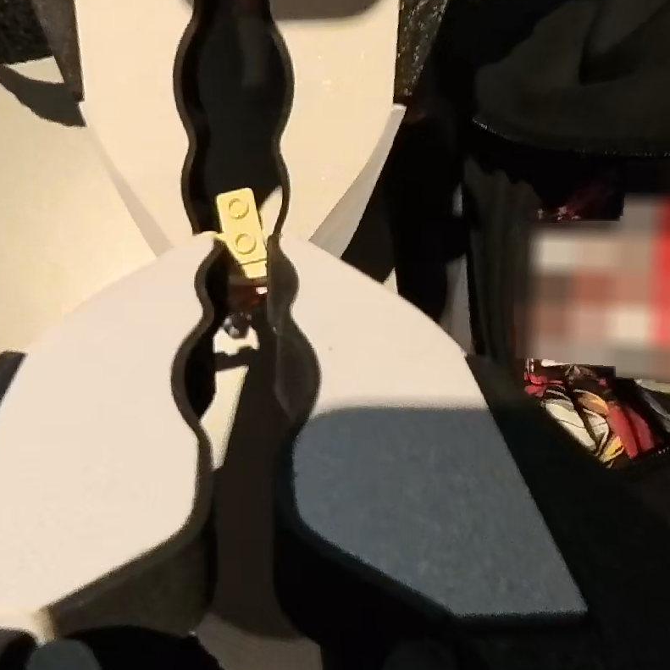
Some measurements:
The spot at (298, 1) — depth, in inches? Leave out the unit.
5.2
Please report the distance between the lens and the spot at (221, 593). (Unit: inches) Leave out the unit.
8.0
How far does the spot at (656, 85) lie from the point of view of this shot, in inches? Leave out the unit.
10.3
Camera distance of the spot at (349, 542), in inches? Leave out the unit.
2.8
For this image, is the camera closer to the spot at (323, 299) or not, when compared with the spot at (345, 427)? Return a boolean.
False
Estimate depth: the spot at (58, 469). (Unit: inches) Leave out the unit.
2.9
